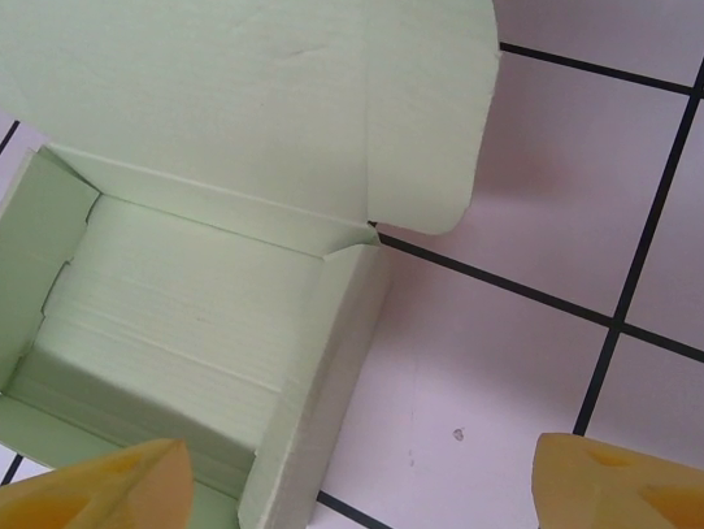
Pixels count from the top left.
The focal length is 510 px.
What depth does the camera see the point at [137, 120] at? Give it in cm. 17.1cm
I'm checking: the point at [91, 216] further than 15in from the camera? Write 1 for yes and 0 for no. 0
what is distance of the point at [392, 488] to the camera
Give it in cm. 18.3cm
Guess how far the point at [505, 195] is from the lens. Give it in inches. 8.1in
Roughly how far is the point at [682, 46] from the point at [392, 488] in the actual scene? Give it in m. 0.209m
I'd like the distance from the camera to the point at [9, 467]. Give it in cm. 21.3cm
